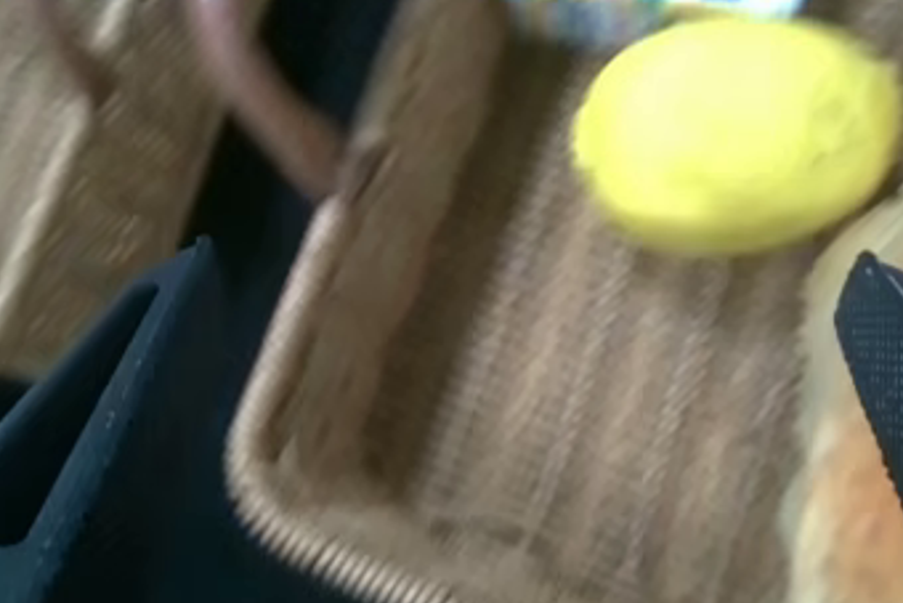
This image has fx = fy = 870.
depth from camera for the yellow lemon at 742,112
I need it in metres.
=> I'd estimate 0.199 metres.
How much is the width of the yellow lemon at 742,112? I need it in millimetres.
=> Probably around 76 millimetres.
